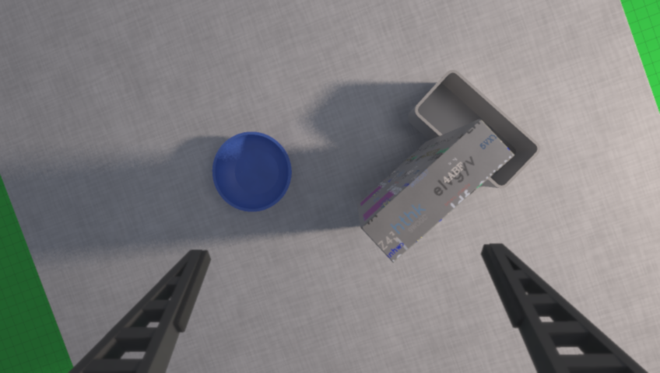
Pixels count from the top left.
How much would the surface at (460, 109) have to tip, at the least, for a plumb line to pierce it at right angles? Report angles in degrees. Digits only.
0
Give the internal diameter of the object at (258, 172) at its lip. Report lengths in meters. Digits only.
0.093
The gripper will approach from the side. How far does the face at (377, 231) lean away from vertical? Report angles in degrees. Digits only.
90
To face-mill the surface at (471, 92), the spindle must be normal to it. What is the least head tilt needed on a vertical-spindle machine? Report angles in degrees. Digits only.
89
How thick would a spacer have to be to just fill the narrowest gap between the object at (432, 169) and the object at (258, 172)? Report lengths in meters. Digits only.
0.088
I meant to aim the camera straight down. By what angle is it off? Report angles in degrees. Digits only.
4
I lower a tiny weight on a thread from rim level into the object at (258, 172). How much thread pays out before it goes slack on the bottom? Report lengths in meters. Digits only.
0.023
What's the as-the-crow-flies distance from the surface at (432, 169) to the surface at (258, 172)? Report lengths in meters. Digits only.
0.264
